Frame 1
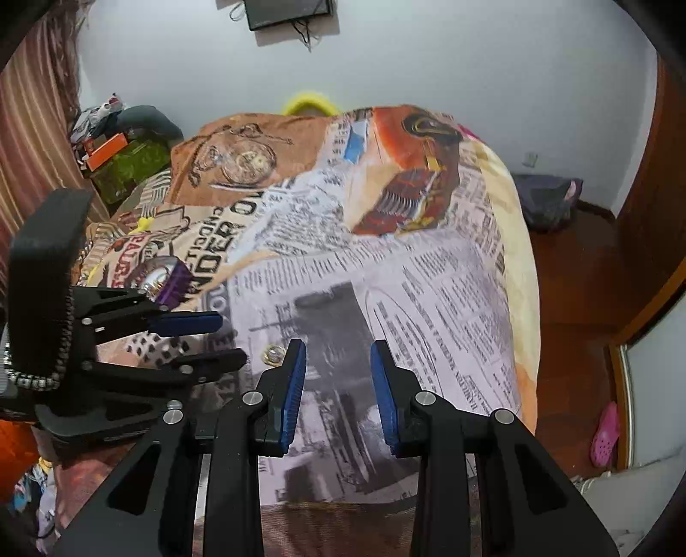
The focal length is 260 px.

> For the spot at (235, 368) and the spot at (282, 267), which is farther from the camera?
the spot at (282, 267)
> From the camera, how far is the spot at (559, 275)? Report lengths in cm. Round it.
roughly 91 centimeters
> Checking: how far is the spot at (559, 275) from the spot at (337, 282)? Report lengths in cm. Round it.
roughly 125 centimeters
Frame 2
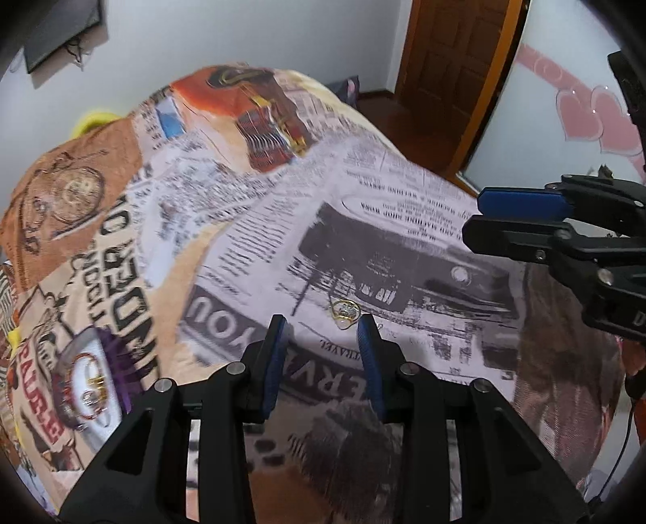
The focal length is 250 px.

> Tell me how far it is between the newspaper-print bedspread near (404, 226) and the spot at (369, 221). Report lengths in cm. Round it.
roughly 3 centimeters
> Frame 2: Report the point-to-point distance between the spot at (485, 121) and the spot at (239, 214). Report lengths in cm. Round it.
roughly 111 centimeters
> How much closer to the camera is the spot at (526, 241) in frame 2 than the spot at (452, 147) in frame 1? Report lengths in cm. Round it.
37 centimeters
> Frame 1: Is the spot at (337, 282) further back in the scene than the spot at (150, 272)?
no
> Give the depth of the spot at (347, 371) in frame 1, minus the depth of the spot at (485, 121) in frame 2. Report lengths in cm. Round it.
-58 centimeters
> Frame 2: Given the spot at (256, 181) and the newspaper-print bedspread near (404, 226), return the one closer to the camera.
the newspaper-print bedspread near (404, 226)
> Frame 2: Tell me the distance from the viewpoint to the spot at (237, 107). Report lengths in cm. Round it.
roughly 40 centimeters
